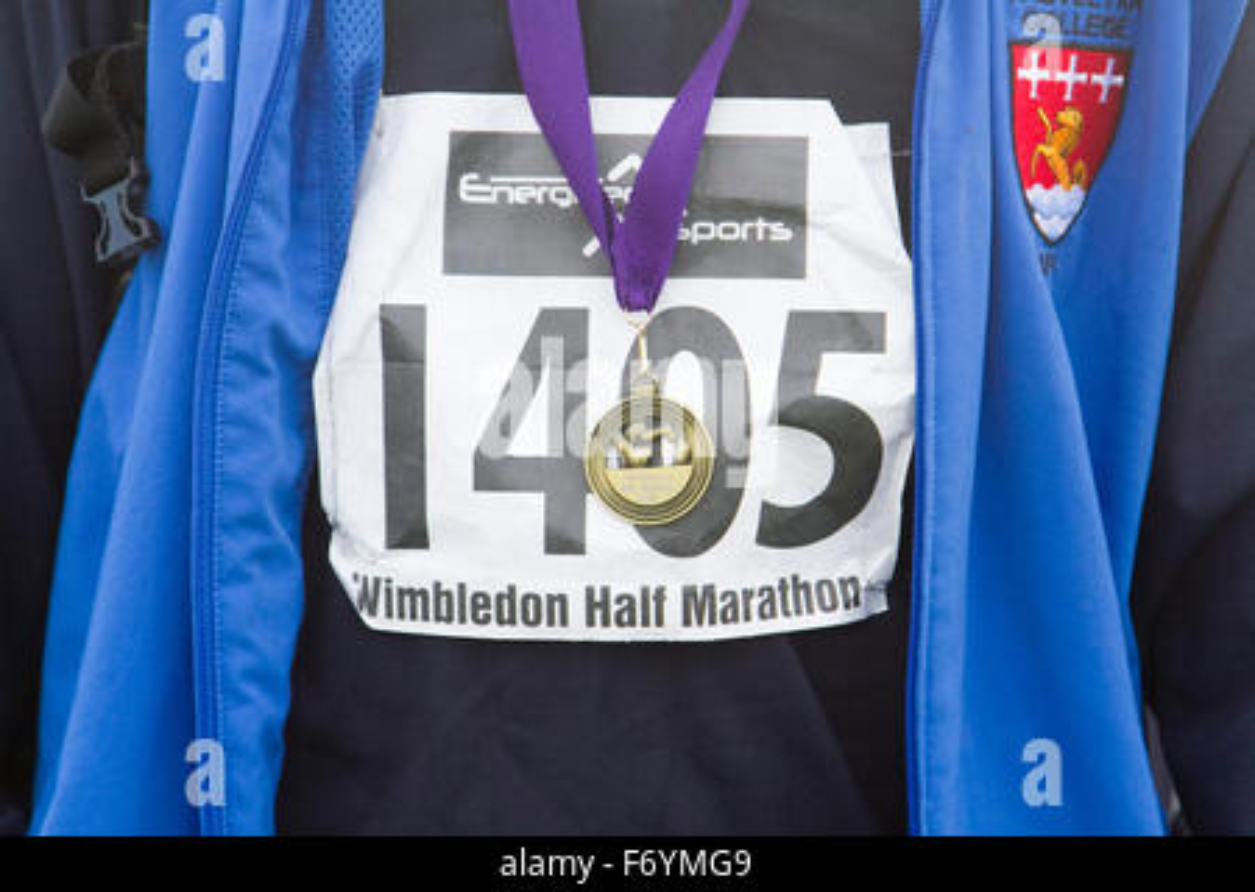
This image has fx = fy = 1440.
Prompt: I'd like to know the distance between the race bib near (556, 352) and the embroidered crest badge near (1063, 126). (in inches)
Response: About 8.3 inches.

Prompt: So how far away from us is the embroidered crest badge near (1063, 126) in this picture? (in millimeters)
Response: About 545 millimeters.

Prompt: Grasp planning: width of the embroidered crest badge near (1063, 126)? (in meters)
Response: About 0.038 meters.

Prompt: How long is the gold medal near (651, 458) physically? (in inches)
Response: About 2.8 inches.

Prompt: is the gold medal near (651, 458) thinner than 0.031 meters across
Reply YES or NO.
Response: NO.

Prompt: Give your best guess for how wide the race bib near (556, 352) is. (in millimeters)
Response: About 219 millimeters.

